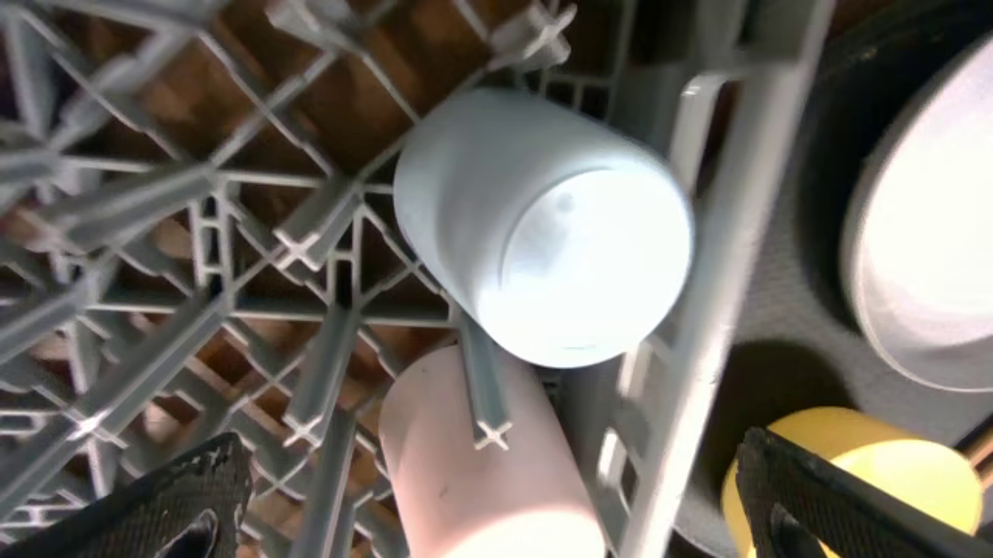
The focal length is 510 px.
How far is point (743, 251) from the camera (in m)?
0.125
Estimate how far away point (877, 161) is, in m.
0.212
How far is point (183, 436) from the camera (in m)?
0.234
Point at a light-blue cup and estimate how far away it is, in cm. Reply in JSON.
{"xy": [543, 233], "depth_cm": 11.0}
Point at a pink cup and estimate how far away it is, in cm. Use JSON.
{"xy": [481, 465], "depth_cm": 15.4}
